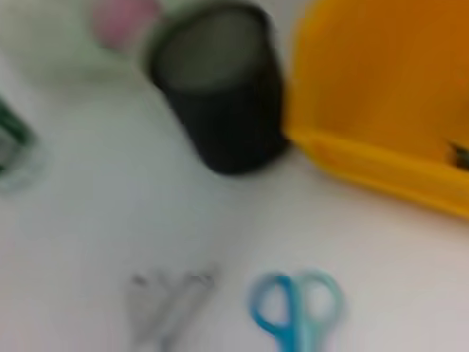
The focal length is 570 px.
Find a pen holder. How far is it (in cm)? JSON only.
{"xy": [218, 96], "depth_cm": 33.6}
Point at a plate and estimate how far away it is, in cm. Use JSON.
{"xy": [54, 40], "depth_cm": 54.3}
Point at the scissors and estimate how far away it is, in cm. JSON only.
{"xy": [294, 309], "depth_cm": 33.4}
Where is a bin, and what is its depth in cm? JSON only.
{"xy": [404, 66], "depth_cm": 41.5}
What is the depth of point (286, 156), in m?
0.405
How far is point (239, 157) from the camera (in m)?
0.388
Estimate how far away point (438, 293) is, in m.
0.317
